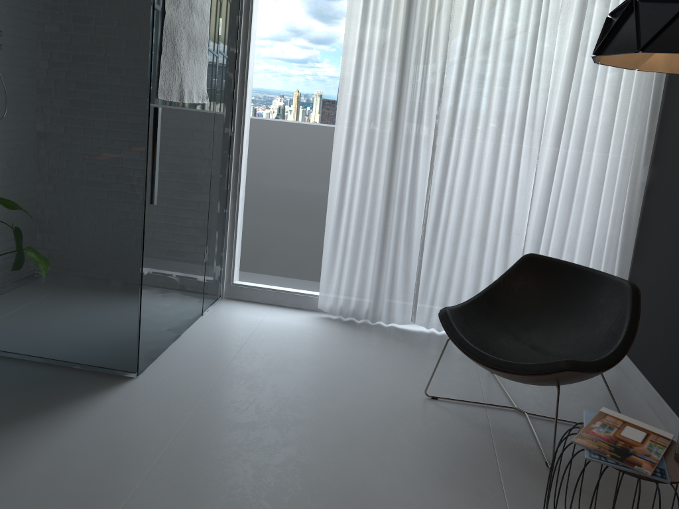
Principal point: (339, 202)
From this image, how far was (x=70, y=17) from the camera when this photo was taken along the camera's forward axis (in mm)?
2540

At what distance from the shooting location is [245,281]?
3964mm

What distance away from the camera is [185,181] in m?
3.06

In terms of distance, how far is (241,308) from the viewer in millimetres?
3784

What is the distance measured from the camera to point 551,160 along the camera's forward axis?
344 centimetres

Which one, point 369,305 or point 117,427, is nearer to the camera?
point 117,427

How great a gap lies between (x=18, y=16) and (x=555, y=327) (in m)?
2.88

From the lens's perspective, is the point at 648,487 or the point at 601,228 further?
the point at 601,228

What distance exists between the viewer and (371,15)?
349 cm

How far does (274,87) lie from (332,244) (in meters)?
1.07

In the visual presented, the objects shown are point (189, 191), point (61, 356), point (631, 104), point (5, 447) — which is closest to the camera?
point (5, 447)

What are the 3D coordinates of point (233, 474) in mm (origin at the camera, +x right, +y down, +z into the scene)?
(-389, 997, 2140)

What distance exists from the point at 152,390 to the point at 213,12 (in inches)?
77.3

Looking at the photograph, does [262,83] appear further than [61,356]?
Yes

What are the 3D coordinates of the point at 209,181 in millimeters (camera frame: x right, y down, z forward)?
(-762, -123, 3442)

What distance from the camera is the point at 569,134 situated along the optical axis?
340 cm

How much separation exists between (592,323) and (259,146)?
221 centimetres

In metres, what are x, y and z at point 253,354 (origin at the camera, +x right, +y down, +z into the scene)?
(-0.46, 0.82, 3.13)

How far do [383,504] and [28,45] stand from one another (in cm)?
239

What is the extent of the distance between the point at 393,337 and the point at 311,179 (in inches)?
44.1

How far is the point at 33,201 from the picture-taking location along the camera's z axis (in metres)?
2.70

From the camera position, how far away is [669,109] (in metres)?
3.21

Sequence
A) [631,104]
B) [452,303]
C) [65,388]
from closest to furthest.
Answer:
[65,388] → [631,104] → [452,303]
